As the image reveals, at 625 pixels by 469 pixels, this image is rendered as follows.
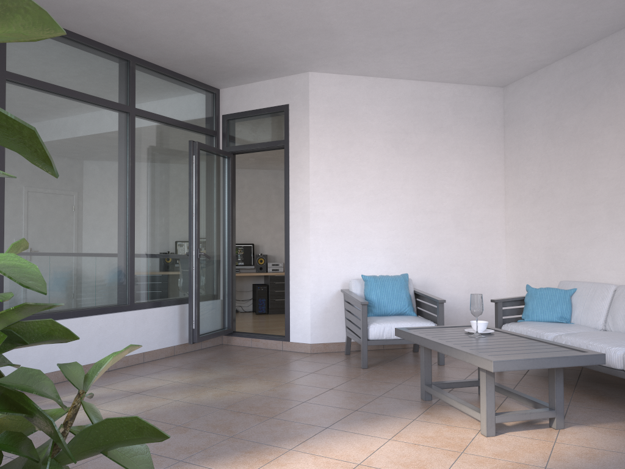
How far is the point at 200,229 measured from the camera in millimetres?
5512

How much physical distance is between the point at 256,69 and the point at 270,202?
16.3 ft

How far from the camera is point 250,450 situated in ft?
9.37

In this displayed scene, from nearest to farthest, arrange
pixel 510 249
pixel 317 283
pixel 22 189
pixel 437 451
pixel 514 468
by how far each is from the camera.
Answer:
pixel 514 468
pixel 437 451
pixel 22 189
pixel 317 283
pixel 510 249

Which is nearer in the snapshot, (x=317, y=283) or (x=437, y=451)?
(x=437, y=451)

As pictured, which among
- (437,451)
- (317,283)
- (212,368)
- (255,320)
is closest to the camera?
(437,451)

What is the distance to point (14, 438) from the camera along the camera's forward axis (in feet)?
0.75

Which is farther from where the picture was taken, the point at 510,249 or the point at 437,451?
the point at 510,249

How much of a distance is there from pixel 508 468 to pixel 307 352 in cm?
309

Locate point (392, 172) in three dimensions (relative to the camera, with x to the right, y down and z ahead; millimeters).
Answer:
(862, -665, 5813)

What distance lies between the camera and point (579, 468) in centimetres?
260

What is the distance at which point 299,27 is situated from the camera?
4494mm

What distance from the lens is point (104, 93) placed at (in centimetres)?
485

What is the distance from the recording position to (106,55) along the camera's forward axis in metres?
4.88

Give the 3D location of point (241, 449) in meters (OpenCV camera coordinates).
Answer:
(-0.38, 1.14, 2.87)

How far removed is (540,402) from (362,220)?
2799 mm

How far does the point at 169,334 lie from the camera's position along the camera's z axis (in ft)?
17.7

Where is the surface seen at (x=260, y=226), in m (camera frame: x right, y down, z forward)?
(-0.98, -0.15, 10.32)

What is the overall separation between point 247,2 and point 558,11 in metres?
2.41

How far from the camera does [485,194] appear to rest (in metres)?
6.09

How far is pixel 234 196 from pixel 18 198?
2.50m

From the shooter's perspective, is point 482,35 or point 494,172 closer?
point 482,35

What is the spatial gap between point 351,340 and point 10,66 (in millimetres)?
3781
